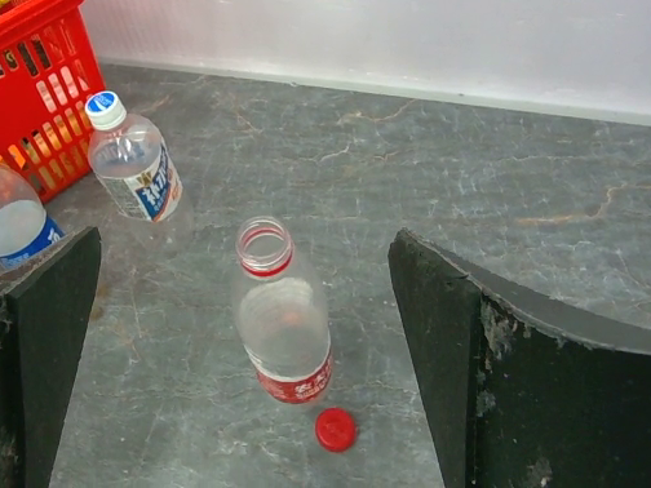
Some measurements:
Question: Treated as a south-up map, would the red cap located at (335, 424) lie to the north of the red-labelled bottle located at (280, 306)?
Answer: Yes.

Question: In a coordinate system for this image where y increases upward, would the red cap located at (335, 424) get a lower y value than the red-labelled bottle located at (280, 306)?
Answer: Yes.

